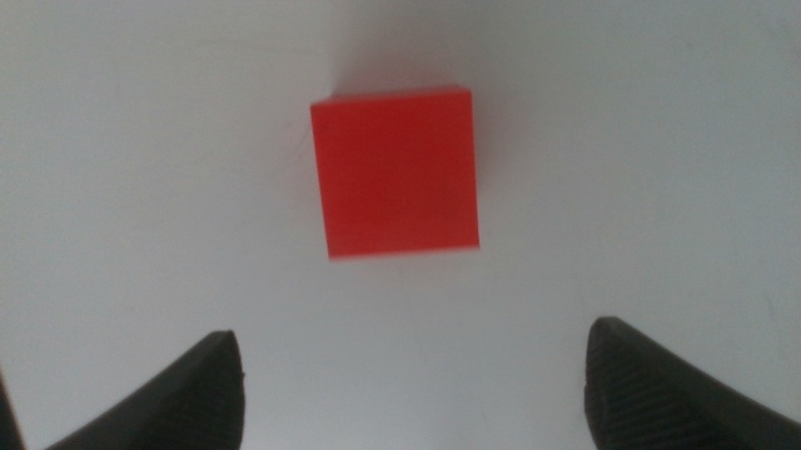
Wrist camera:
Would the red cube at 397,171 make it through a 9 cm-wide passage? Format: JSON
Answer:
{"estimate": true}
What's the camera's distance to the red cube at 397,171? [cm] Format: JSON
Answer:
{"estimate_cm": 17.2}
